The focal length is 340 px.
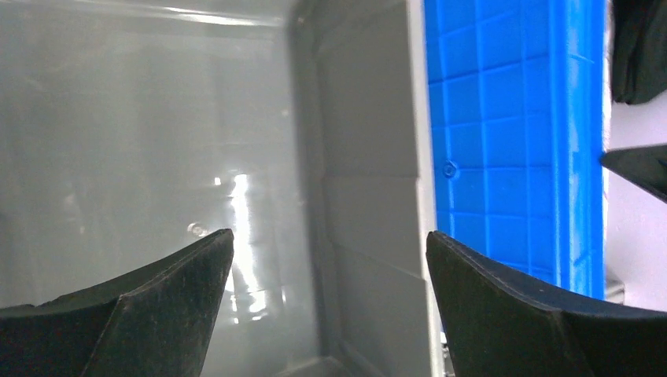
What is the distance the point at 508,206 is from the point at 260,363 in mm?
293

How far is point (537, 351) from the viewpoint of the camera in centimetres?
6.9

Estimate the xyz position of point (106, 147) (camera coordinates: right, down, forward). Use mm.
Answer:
(-195, -38, 286)

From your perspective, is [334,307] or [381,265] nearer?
[381,265]

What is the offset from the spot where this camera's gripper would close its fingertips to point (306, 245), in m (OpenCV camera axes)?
(-0.030, 0.040, 0.225)

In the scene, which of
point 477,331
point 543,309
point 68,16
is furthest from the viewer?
point 68,16

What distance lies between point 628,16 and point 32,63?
86.9 cm

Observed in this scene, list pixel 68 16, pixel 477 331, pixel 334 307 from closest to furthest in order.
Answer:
pixel 477 331, pixel 68 16, pixel 334 307

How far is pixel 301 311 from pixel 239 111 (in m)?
0.225

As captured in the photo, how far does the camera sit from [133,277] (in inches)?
3.55

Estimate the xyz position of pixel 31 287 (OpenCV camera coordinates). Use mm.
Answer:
(-244, 76, 268)

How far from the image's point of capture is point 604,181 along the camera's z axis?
0.293m

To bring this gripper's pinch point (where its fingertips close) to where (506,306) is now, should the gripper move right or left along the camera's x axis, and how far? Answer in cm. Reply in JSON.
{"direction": "right", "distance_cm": 4.4}

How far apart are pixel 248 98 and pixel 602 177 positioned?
0.332 metres

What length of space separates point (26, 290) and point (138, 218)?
95mm

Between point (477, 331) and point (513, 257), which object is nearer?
point (477, 331)

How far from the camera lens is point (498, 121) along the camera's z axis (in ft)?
0.926

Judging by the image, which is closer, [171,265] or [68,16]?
[171,265]

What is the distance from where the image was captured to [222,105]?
0.326 meters

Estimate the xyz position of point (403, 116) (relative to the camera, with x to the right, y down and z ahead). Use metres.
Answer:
(0.047, -0.052, 0.231)

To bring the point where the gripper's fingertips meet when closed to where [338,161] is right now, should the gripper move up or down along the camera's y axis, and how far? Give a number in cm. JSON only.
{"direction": "up", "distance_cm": 4.8}

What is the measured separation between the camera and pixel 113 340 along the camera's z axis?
0.069 meters

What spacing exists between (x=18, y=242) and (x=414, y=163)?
310 mm

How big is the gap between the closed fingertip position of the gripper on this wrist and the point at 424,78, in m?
0.134

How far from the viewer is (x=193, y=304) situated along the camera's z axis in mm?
108

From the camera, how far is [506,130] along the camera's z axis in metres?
0.277

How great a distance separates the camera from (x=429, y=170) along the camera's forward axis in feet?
0.758
